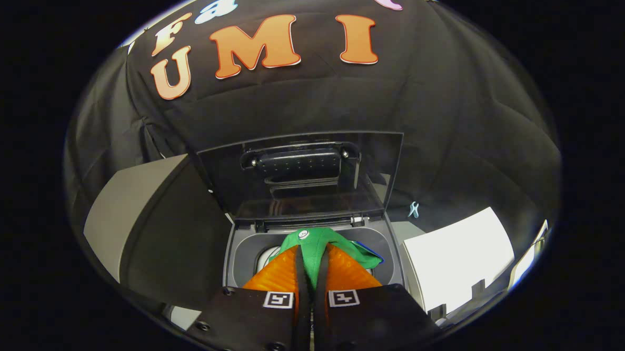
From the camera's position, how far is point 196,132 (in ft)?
2.575

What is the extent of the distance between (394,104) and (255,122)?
2.129 ft

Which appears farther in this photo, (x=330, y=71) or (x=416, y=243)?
(x=330, y=71)

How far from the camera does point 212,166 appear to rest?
0.989ft

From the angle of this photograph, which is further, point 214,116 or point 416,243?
point 214,116

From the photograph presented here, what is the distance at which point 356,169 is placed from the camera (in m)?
0.314

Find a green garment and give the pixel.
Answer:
(315, 243)

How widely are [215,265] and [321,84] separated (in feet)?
2.603

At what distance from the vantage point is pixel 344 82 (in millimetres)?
613

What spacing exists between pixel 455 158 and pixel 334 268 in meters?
1.001

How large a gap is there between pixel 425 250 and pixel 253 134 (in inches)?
34.54

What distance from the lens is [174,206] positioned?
0.234 meters

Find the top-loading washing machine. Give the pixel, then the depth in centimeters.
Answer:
[244, 243], 34.7 centimeters

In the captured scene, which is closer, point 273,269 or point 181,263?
point 273,269

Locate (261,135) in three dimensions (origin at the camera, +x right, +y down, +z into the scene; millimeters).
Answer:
(-245, -224, 794)

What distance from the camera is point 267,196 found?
1.172 ft

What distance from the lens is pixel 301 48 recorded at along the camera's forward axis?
507mm

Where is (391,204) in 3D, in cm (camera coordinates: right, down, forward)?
(55.6, 23.2, 111.0)

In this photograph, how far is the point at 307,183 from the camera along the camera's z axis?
0.335 m
